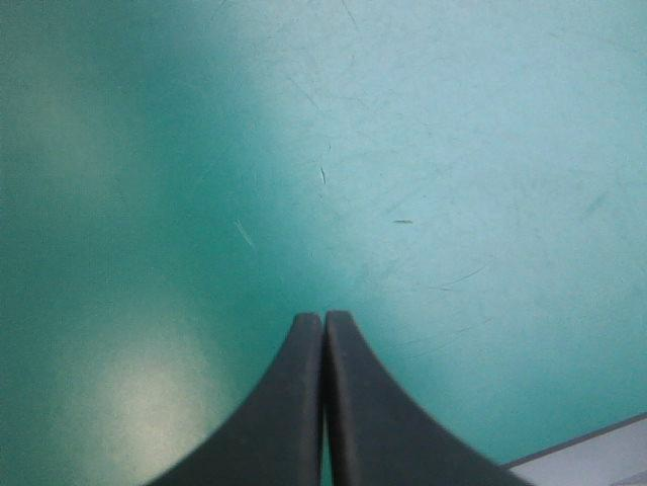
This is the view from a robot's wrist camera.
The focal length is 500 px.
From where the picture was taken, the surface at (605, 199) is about 26 cm away.
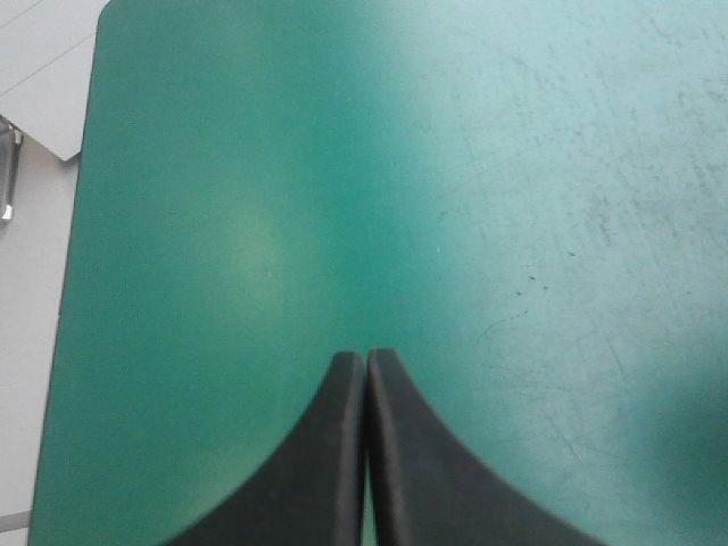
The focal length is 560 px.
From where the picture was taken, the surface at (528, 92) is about 43 cm away.
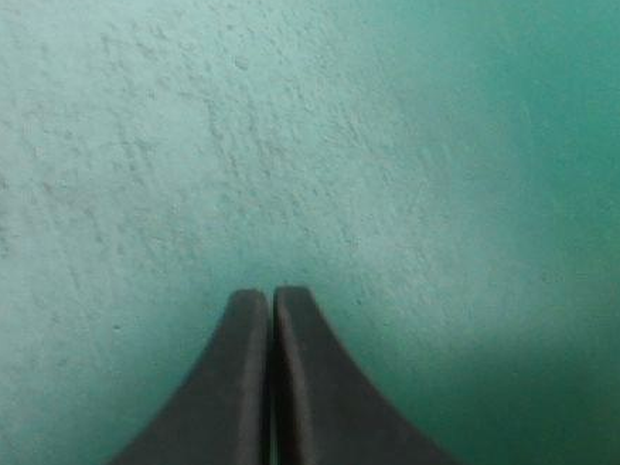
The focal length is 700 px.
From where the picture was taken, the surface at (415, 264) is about 40 cm away.
